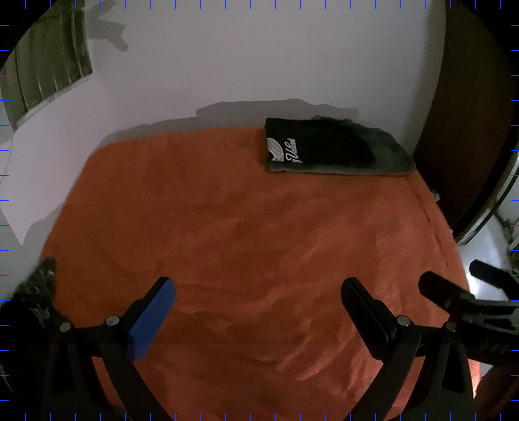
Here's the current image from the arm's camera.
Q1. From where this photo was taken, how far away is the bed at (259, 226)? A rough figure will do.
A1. Roughly 468 millimetres.

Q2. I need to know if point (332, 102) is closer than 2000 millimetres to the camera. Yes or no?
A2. Yes.

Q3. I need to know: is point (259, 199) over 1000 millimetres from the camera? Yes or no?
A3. No.

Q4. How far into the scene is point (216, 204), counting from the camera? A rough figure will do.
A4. Roughly 509 millimetres.

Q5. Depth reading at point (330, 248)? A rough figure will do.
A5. Roughly 428 millimetres.

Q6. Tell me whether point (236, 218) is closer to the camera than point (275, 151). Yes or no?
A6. Yes.

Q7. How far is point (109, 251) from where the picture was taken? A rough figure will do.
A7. Roughly 410 millimetres.

